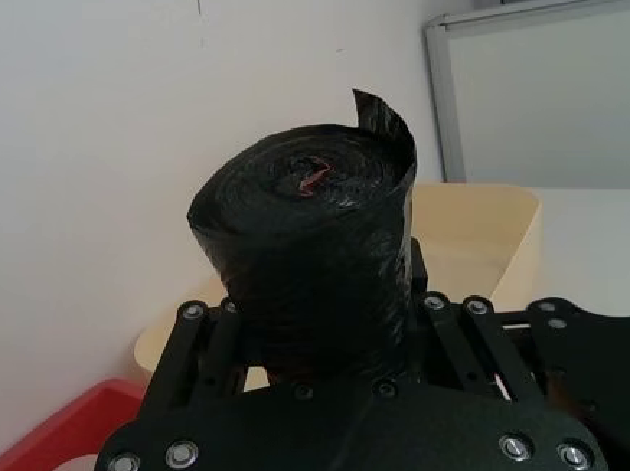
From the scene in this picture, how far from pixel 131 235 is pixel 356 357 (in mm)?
352

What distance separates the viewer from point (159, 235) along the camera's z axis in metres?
0.48

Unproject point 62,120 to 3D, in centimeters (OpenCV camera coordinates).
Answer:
(-17.8, -8.1, 39.4)

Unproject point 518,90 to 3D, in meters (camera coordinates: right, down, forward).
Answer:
(0.291, -0.209, 0.804)

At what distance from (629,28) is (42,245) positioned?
2.354ft

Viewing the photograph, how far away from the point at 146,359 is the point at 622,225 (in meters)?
0.57

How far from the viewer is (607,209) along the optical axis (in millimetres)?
732

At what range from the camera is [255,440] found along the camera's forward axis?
115 mm

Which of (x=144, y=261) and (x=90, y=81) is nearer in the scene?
(x=90, y=81)

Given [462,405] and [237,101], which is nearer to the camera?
[462,405]

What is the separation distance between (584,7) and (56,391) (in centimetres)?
70.5

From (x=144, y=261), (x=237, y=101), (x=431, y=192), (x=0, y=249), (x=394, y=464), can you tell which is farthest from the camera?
(x=431, y=192)

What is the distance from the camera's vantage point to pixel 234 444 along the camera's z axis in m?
0.11

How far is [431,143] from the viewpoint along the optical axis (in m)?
0.94

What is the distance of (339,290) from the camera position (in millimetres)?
131

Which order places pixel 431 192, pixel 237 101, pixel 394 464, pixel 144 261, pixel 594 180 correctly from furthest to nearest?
pixel 594 180, pixel 431 192, pixel 237 101, pixel 144 261, pixel 394 464

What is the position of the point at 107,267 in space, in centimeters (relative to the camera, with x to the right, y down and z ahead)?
(-15.9, 2.4, 43.5)

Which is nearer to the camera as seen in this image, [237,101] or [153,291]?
[153,291]

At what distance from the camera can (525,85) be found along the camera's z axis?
2.615 feet

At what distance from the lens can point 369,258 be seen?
12.9 centimetres

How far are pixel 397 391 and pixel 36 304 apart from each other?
334 mm

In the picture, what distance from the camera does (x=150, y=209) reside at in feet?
1.54

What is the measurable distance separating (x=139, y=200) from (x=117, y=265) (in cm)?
5.5
